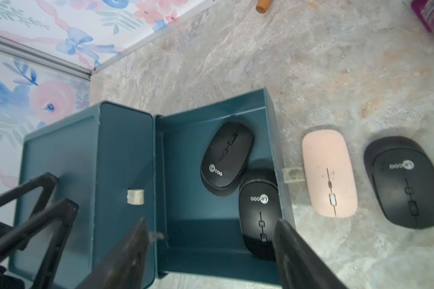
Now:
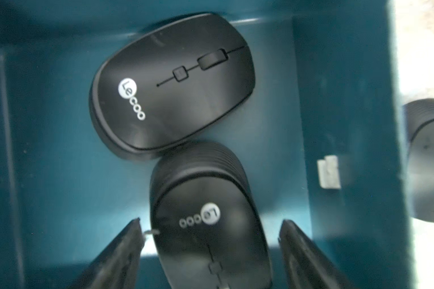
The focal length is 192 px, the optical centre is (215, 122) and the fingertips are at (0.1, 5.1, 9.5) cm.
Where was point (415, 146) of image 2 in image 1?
[375, 168]
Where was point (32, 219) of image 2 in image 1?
[168, 204]
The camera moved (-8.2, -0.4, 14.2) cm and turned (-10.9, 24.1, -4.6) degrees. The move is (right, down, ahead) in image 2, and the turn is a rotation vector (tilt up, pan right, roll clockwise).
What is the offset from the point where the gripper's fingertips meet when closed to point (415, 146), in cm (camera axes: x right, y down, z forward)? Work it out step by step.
In image 1: (375, 168)
Lens distortion: small
Without the rotation = (375, 168) rotated by (10.9, -24.1, 4.6) degrees = (265, 132)
Disparity in x = 265 - 415 = -150 px
Pixels from centre = 265 - 215 = 50 px
Depth = (focal length * move right - pixels from centre * move ahead) / disparity = (192 * (-8.2) - 50 * 14.2) / (-150) = (-1574.4 - 710) / (-150) = -2284.4 / (-150) = 15.2 cm
Right of the camera ~ 16.0 cm
Down from the camera ~ 1.8 cm
From the fingertips = (right, down, depth) - fingertips = (16.0, 1.8, 15.2) - (0.1, 5.1, 9.5) = (15.9, -3.3, 5.7) cm
Would the fingertips close on that exact spot? no
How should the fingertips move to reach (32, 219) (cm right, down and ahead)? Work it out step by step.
In image 1: (168, 204)
Lens distortion: small, but non-square pixels can throw off triangulation
Depth ~ 13.1 cm
Right of the camera ~ -12.5 cm
Down from the camera ~ 6.3 cm
From the fingertips = (right, down, depth) - fingertips = (-12.5, 6.3, 13.1) - (0.1, 5.1, 9.5) = (-12.6, 1.2, 3.6) cm
Would the fingertips close on that exact spot? no
